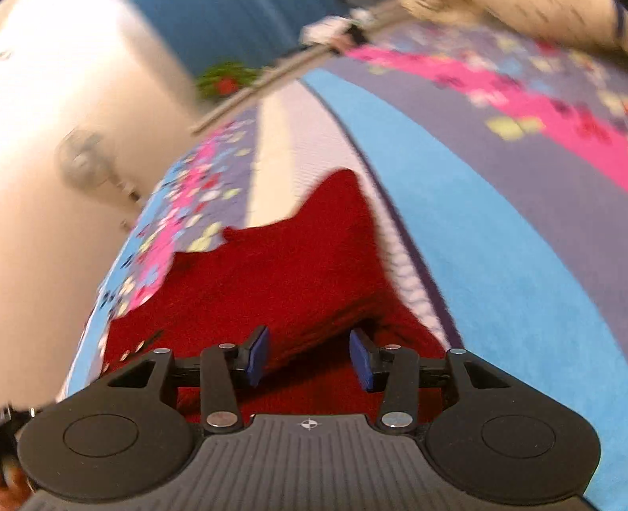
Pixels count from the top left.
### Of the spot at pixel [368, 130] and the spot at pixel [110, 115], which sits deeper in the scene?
Between the spot at pixel [368, 130] and the spot at pixel [110, 115], the object deeper in the scene is the spot at pixel [110, 115].

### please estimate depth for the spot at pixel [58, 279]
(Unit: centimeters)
The spot at pixel [58, 279] has a depth from the camera of 120.6 cm.

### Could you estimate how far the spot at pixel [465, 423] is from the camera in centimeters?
From where the picture was taken, the spot at pixel [465, 423] is about 5.1 cm away.

